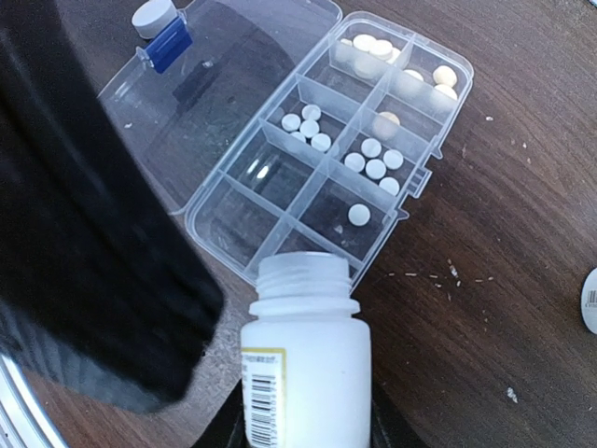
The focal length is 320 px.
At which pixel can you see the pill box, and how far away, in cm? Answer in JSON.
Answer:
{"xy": [410, 187], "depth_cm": 12.0}

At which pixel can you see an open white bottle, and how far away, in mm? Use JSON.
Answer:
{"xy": [303, 364], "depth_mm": 61}

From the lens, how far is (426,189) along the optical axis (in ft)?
0.40

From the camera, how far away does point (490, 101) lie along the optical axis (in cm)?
12.8

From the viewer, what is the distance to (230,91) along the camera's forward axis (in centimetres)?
14.2

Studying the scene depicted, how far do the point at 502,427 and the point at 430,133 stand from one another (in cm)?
13.2

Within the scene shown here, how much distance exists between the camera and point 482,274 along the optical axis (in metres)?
0.11

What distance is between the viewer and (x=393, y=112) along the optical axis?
0.13m

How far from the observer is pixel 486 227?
116 millimetres

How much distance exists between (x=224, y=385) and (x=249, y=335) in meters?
0.06

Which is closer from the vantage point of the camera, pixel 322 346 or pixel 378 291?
pixel 322 346

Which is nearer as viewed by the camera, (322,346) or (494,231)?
(322,346)

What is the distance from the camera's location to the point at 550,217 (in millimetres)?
113

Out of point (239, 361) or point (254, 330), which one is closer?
point (254, 330)

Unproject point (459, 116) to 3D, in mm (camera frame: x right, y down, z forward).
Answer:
(72, -49, 128)

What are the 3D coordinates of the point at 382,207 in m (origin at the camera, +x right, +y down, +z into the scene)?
(0.031, -0.006, 0.120)

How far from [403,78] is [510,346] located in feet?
0.41

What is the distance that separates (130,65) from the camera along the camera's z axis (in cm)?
15.6

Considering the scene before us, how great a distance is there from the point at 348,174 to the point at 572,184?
0.11 metres
